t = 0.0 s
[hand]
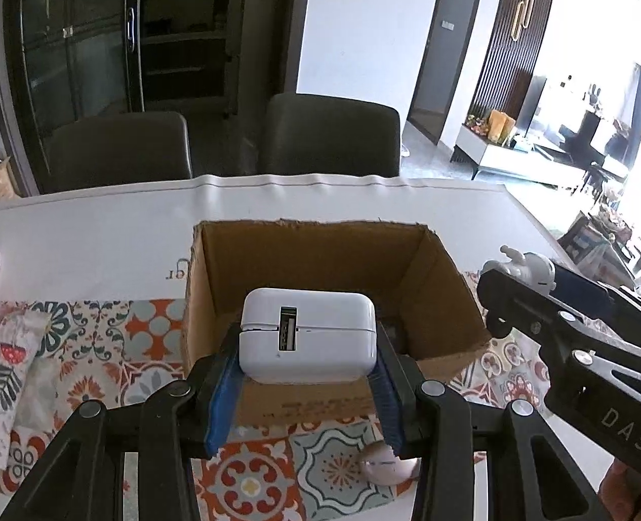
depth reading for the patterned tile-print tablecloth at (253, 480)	24.9 cm
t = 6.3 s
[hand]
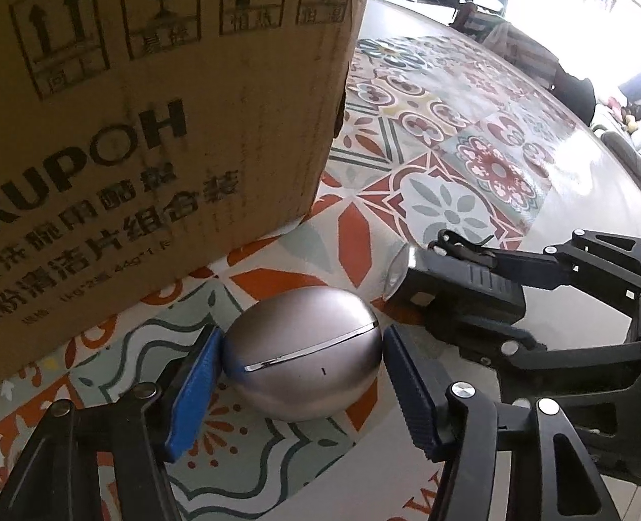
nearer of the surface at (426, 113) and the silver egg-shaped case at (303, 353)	The silver egg-shaped case at (303, 353)
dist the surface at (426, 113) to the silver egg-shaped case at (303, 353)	25.0 cm
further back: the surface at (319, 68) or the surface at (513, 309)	The surface at (513, 309)
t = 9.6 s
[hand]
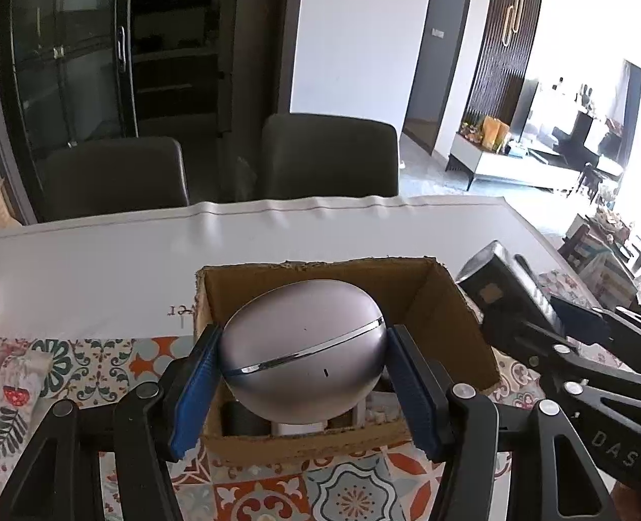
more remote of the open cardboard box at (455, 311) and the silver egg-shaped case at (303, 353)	The open cardboard box
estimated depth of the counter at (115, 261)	44.0 cm
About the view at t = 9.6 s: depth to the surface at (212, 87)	267.6 cm
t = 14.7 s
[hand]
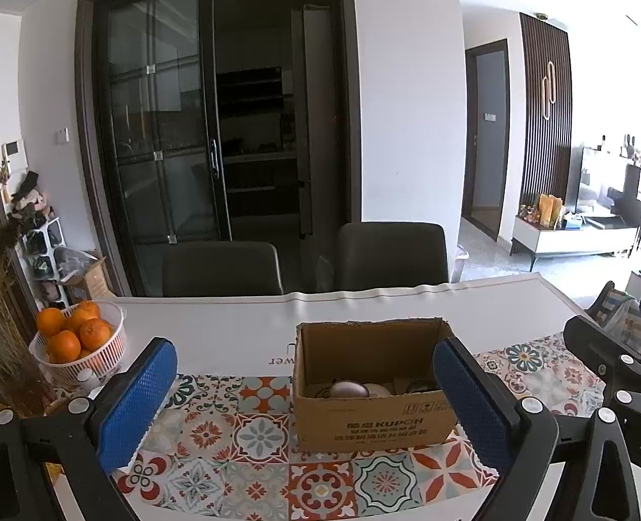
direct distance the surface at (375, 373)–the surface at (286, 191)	316.3 cm
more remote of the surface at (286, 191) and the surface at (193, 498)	The surface at (286, 191)
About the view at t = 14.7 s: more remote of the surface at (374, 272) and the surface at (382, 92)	The surface at (382, 92)
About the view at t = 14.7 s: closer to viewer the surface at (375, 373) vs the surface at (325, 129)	The surface at (375, 373)
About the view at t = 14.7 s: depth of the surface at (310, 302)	80.3 cm
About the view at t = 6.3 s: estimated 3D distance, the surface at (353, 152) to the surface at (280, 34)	14.6 cm
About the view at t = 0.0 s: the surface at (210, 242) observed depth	28.1 cm
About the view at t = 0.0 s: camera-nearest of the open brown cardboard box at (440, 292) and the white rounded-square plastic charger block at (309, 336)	The white rounded-square plastic charger block
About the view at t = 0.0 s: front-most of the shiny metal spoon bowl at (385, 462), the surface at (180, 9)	The shiny metal spoon bowl at (385, 462)
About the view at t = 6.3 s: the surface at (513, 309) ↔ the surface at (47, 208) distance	18.6 cm
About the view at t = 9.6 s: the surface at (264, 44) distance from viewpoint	120.2 cm
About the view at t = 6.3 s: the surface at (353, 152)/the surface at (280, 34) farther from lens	The surface at (353, 152)
